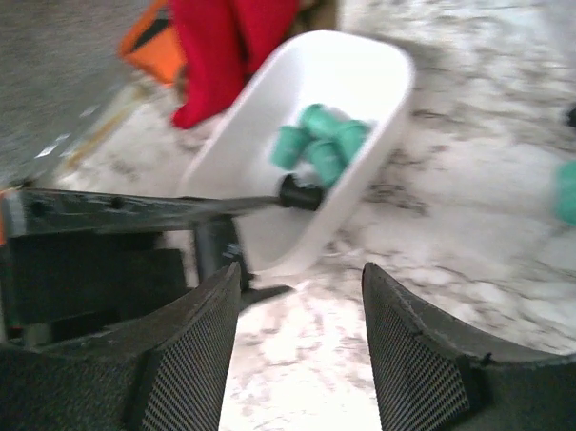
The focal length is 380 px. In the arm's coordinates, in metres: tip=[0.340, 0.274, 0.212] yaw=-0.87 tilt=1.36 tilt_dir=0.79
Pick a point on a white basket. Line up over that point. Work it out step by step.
White basket: pixel (360, 76)
Where the gripper would land: (394, 349)
Gap right in the image ≈ 0.001 m
Gap up in the image ≈ 0.276 m
Image right, in the arm's axes = (cos(yaw), sin(yaw)) = (cos(-0.87), sin(-0.87)) = (0.645, -0.764)
Image up, in the arm's axes = (-sin(yaw), cos(yaw)) = (0.764, 0.645)
Move = gap right × image right + gap up × image up = 0.001 × (0.645, -0.764) + 0.276 × (0.764, 0.645) = (0.212, 0.177) m
Target = tip + move = (0.340, 0.274) + (0.212, 0.177) = (0.552, 0.451) m
Length of the move = √(0.212² + 0.177²) = 0.276 m
Lined up to begin with (within 0.02 m)? 0.276 ≥ 0.02, so no
